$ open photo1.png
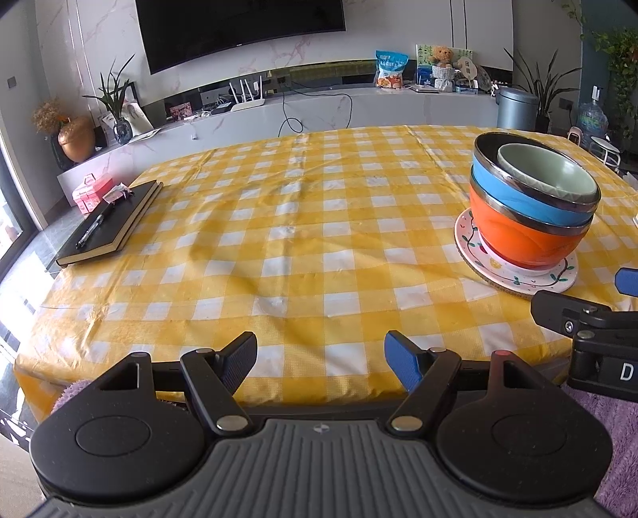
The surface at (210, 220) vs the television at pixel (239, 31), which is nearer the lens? The surface at (210, 220).
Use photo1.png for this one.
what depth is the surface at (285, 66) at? 1478 mm.
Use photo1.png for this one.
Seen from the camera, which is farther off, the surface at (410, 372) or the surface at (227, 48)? The surface at (227, 48).
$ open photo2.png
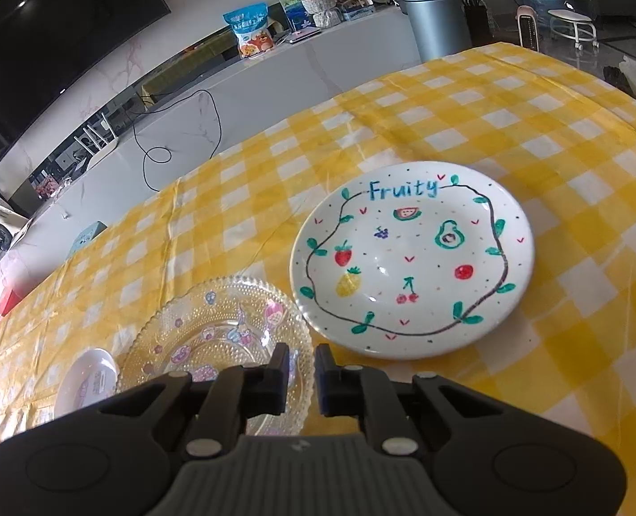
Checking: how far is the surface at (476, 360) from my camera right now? 142 mm.
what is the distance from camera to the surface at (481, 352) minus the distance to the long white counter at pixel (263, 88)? -1076 mm.
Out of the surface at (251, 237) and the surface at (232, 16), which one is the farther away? The surface at (232, 16).
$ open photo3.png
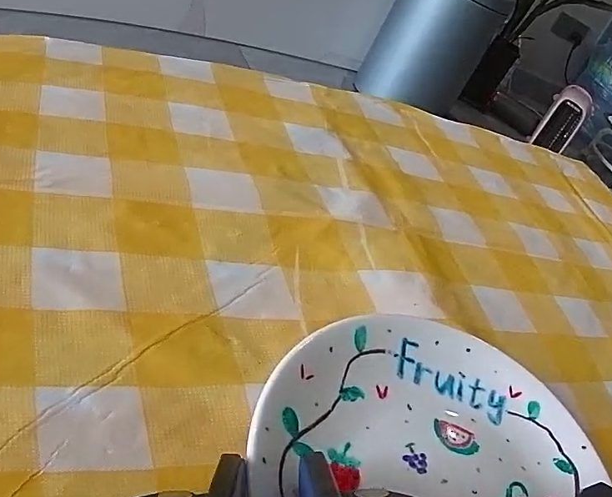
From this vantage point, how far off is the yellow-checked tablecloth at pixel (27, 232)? 198 mm.
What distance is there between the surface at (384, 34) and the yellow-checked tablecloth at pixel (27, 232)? 1336 mm.
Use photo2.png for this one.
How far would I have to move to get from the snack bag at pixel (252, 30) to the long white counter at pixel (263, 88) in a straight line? 316 mm.
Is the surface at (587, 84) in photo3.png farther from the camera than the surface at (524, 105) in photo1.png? Yes.
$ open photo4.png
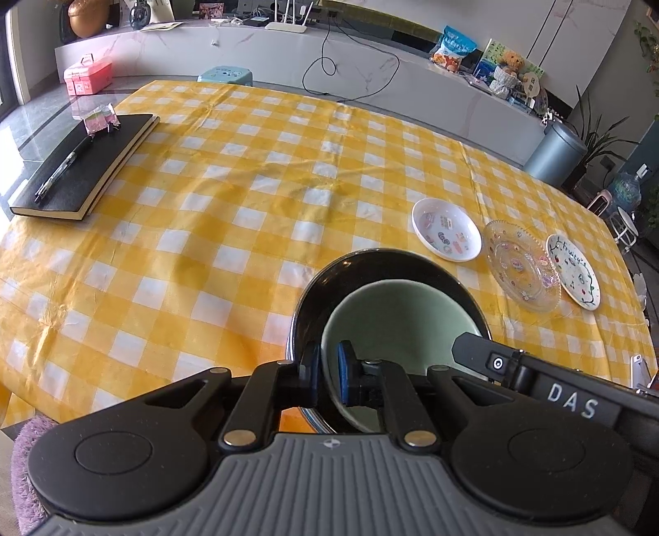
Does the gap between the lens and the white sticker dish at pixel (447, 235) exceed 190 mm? Yes.
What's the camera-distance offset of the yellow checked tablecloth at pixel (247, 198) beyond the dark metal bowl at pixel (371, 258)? 140 mm.
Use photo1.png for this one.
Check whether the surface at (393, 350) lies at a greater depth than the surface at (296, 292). No.
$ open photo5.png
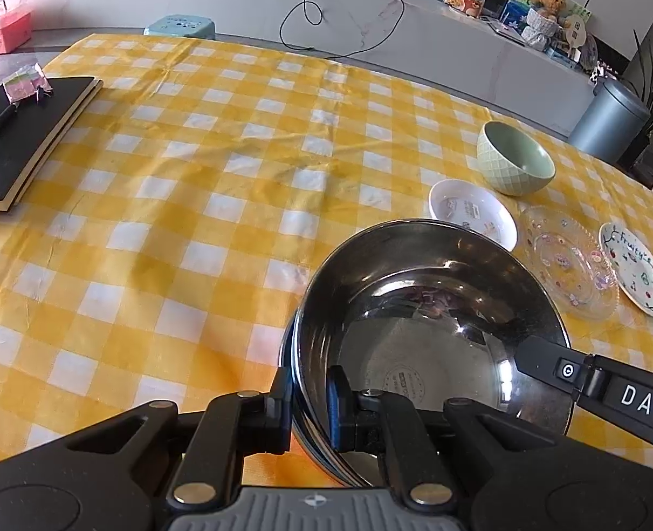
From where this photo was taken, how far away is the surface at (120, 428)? 76 mm.
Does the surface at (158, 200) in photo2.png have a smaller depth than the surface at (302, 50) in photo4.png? Yes.
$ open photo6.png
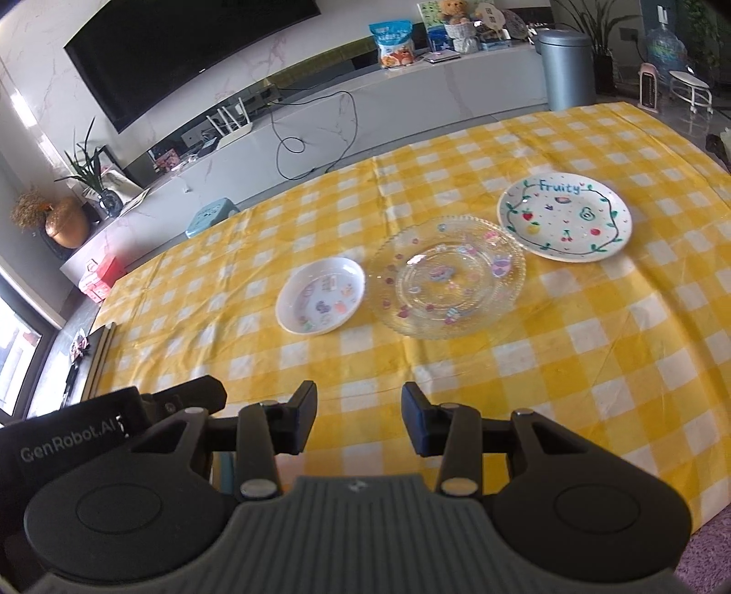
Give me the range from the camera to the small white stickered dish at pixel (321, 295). 348 mm.
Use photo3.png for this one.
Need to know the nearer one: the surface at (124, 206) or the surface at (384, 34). The surface at (124, 206).
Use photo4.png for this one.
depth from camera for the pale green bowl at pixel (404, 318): 172 mm.
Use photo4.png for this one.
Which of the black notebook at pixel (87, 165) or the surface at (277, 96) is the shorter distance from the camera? The black notebook at pixel (87, 165).
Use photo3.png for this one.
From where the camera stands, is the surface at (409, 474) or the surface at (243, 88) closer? The surface at (409, 474).
